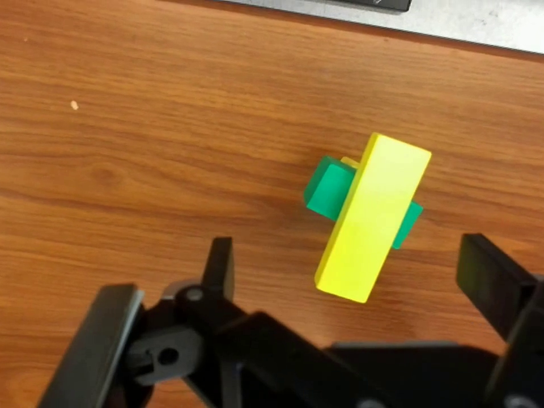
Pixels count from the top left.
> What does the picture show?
A black gripper is over a brown wooden surface with a small stack of yellow and green blocks on it.
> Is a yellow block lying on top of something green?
Yes, the yellow block lies across a green one.
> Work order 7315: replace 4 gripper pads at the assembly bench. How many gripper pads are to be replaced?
4 gripper pads
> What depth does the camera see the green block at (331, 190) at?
23.1 cm
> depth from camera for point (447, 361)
9.1 cm
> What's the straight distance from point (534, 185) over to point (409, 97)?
11.2 cm
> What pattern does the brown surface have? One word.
Woodgrain
